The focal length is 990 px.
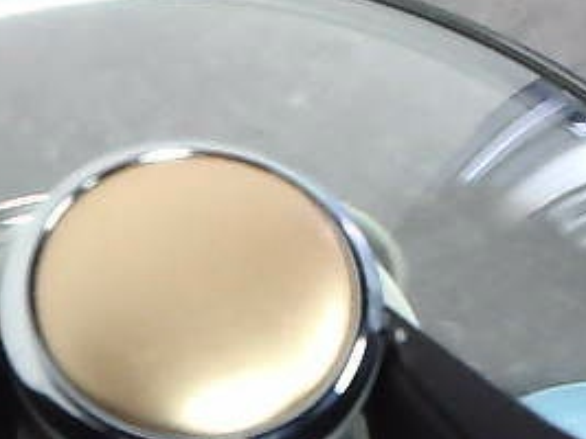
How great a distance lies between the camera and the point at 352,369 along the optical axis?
10.3 cm

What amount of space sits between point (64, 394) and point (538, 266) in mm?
475

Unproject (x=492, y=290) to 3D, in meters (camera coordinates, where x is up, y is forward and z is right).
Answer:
(-0.036, 0.535, 0.102)

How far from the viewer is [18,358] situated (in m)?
0.099

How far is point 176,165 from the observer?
11.6 centimetres

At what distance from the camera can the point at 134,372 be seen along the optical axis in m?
0.098

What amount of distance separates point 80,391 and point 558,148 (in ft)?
0.471

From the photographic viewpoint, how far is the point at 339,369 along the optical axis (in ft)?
0.335

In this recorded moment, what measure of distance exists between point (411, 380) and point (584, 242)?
117mm

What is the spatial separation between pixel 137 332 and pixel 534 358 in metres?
0.434

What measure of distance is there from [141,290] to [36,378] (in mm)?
14

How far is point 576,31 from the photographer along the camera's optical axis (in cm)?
67.5

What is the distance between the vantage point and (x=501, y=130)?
219mm

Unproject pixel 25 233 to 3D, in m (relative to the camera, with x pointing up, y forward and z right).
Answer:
(-0.002, 0.109, -0.030)

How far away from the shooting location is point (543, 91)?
215mm

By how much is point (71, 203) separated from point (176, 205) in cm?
1.2

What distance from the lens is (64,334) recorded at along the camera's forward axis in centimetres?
10.0

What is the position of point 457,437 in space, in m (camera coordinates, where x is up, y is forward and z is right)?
(-0.020, 0.098, 0.015)
